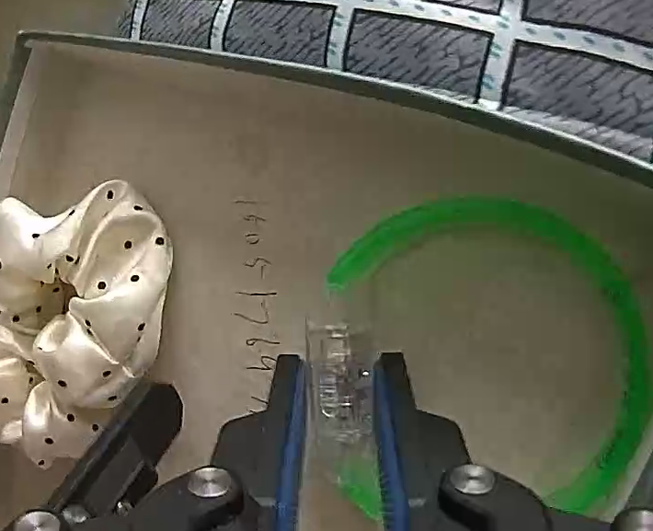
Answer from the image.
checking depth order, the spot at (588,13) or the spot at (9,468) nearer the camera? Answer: spot at (588,13)
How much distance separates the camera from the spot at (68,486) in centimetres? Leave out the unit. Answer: 11.4
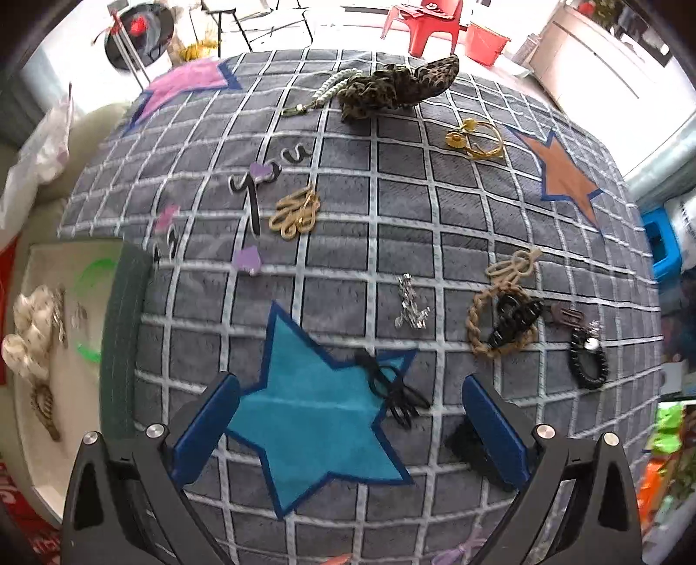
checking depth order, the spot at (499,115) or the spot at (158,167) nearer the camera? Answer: spot at (158,167)
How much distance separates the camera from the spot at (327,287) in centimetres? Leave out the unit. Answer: 15.9
